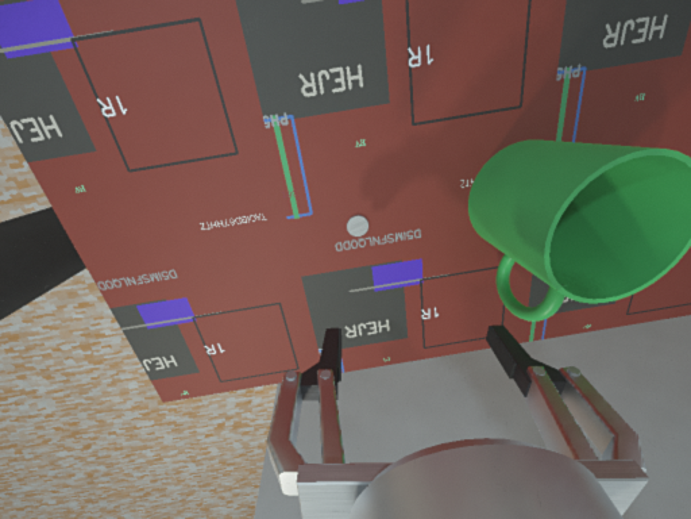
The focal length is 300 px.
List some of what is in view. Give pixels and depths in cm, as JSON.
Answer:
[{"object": "mug", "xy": [594, 230], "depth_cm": 22.6}, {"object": "coin", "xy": [358, 226], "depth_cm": 25.2}]

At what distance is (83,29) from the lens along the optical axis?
188 millimetres

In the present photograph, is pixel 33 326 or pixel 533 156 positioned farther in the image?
pixel 33 326

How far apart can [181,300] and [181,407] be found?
123.9 centimetres

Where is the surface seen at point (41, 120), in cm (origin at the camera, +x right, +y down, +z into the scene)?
(-20.9, -9.5, 20.7)

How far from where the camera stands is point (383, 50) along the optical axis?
20.4 cm

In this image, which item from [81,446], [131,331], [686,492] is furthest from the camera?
[81,446]

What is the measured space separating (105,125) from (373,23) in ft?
0.643

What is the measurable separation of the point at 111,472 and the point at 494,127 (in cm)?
195.4

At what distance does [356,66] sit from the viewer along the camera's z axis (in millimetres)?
207

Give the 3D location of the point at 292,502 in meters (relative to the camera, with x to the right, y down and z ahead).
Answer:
(-0.094, 0.428, 0.532)

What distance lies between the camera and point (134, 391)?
118.4 cm

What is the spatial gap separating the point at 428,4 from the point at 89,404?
1.644 metres

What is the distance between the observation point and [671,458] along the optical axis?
50.6cm

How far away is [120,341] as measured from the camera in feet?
3.562

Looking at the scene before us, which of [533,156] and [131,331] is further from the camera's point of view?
[131,331]

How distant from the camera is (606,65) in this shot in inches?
8.55

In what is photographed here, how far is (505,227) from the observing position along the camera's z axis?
20.2 cm
